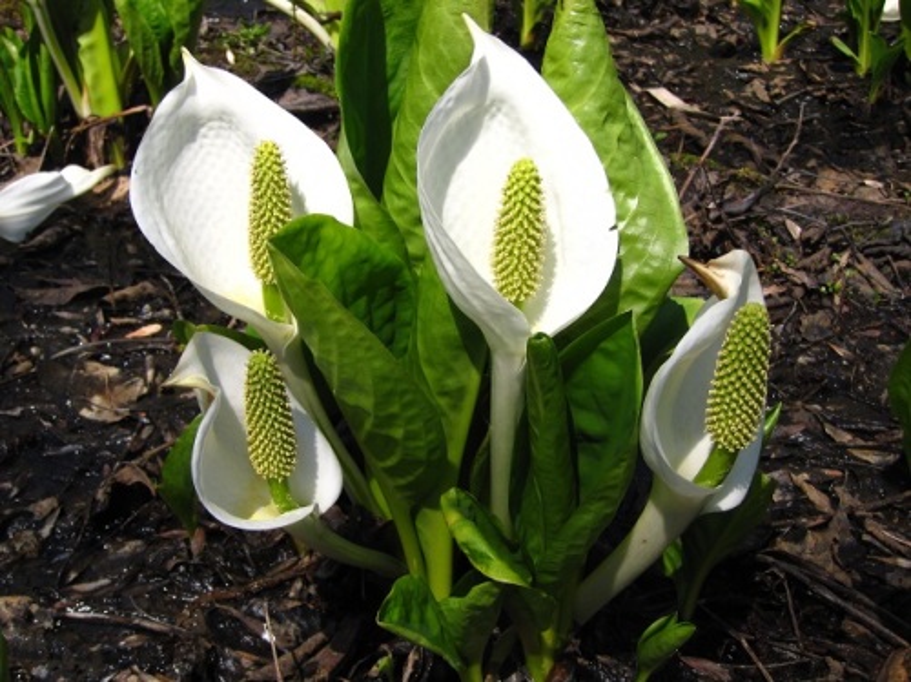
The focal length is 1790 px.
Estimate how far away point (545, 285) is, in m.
0.763
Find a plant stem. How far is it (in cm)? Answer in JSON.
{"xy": [503, 429], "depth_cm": 77.6}
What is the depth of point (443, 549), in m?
0.829
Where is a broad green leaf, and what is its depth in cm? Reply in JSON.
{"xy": [598, 436], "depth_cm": 77.8}
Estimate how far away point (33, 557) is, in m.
0.965
